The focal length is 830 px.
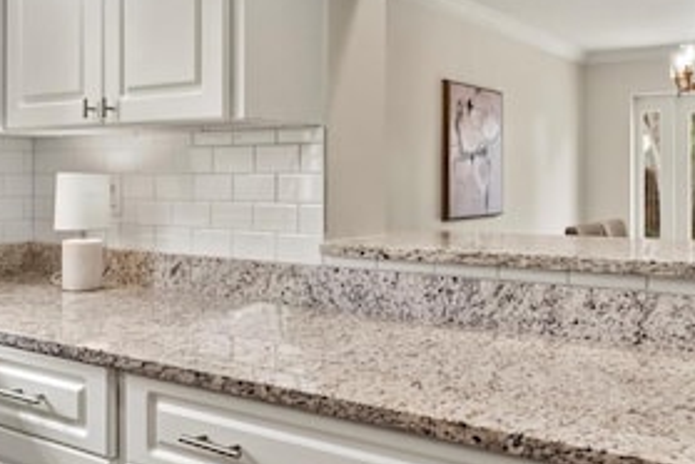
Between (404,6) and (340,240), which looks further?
(404,6)

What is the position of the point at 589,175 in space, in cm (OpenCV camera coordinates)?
(217, -52, 760)

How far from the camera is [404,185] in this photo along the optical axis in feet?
15.1

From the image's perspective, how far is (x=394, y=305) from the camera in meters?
2.15

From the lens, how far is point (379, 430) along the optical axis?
136 cm

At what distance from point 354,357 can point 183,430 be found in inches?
14.3

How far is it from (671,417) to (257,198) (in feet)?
4.59

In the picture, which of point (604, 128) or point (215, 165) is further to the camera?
point (604, 128)

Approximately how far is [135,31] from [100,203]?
0.61m

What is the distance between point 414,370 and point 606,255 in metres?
0.59

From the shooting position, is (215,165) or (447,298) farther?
(215,165)

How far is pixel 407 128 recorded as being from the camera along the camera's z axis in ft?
15.1

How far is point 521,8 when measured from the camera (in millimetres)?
5432

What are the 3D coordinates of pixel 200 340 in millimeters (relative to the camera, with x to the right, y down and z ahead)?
(-326, 236, 1820)

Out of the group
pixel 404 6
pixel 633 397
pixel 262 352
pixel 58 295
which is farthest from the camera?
pixel 404 6

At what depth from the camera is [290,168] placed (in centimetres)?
236

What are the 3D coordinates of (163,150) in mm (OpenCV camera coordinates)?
(-601, -265, 2642)

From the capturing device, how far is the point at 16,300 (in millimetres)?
2318

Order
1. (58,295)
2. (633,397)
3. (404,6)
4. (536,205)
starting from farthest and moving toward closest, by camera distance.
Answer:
(536,205)
(404,6)
(58,295)
(633,397)

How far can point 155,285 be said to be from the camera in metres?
2.62

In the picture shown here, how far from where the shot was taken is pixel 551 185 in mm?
6873

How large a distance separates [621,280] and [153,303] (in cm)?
126

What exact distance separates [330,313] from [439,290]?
319 millimetres
